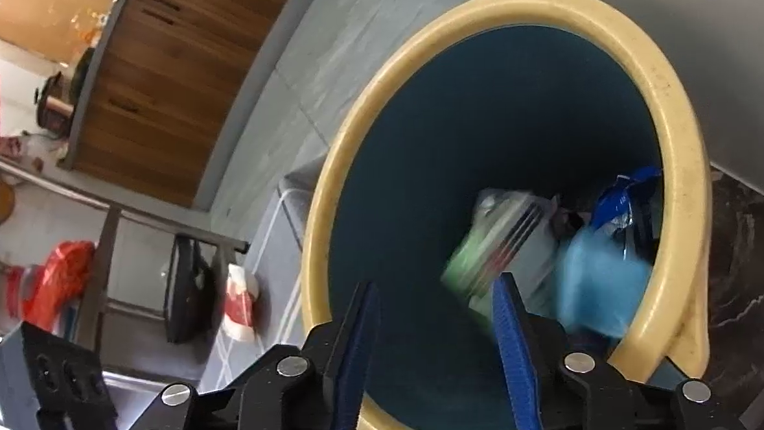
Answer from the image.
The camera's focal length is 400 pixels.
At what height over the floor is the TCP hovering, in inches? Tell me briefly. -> The drop is 11.8 inches.
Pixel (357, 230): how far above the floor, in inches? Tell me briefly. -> It's 9.2 inches up.
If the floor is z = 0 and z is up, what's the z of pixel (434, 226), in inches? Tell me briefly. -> Its height is 6.3 inches.
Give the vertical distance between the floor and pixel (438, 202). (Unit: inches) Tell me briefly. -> It's 6.6 inches up.
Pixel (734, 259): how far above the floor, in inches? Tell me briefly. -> Its height is 0.0 inches.
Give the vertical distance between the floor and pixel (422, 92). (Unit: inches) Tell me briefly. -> Its height is 9.4 inches.
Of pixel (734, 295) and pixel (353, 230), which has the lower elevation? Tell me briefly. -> Pixel (734, 295) is lower.
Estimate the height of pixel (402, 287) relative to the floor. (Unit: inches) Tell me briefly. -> It's 7.3 inches up.
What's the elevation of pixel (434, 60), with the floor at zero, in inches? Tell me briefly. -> It's 9.9 inches up.
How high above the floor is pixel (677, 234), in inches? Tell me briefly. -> Its height is 10.5 inches.
